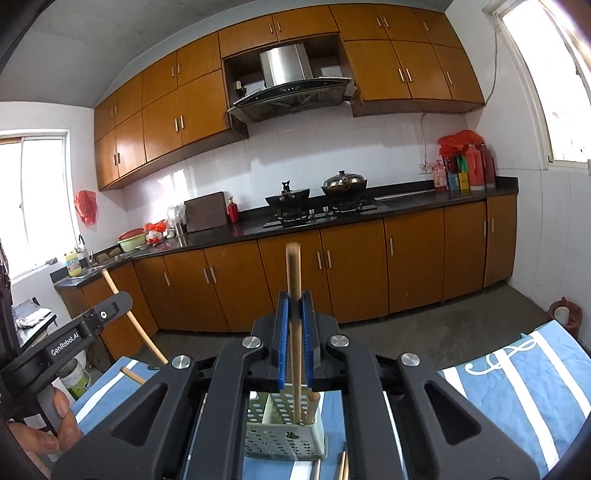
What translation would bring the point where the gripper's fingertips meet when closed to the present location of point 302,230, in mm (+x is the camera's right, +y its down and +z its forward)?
(42, -90, 1192)

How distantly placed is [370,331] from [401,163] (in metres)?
1.326

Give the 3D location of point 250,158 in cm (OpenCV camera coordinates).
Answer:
(-37.4, -68.2, 180.8)

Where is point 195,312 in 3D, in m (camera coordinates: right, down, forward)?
(-0.764, 0.556, 1.570)

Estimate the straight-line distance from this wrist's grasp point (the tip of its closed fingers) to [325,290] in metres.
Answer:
1.316

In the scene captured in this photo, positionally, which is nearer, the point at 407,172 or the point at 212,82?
the point at 212,82

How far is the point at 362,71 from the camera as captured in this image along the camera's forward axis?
3.955 feet

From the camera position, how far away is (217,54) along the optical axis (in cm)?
125.0

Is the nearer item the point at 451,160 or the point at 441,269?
the point at 441,269

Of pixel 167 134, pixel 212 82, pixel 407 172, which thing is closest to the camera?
pixel 212 82

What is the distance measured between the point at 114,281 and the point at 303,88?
1.928 meters

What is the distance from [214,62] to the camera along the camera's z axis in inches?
50.10

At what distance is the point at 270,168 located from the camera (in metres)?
1.811

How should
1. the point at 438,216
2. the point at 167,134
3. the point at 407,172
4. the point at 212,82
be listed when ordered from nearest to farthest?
1. the point at 438,216
2. the point at 212,82
3. the point at 167,134
4. the point at 407,172

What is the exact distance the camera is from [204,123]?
140.8cm

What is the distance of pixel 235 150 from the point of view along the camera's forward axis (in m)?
1.805

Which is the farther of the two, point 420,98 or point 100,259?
point 100,259

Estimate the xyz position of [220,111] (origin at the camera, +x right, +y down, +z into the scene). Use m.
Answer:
(-0.532, -0.910, 1.375)

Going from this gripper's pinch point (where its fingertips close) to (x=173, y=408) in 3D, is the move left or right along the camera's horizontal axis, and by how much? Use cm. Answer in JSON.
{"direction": "left", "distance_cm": 3.3}

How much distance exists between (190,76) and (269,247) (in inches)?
58.98

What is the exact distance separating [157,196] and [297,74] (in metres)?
1.751

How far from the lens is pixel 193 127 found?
1.423 metres

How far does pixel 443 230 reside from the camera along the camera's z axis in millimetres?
1213

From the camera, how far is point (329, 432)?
0.865ft

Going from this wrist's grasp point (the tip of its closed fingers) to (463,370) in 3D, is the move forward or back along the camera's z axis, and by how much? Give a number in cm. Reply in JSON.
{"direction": "forward", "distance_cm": 16.6}

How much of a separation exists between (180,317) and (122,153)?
157.0 centimetres

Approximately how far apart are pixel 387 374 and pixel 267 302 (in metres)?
1.464
